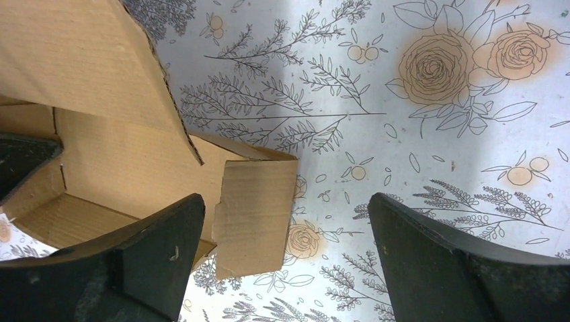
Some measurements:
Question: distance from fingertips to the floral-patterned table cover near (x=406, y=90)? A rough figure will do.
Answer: About 4 in.

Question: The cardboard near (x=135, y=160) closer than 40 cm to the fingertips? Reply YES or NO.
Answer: YES

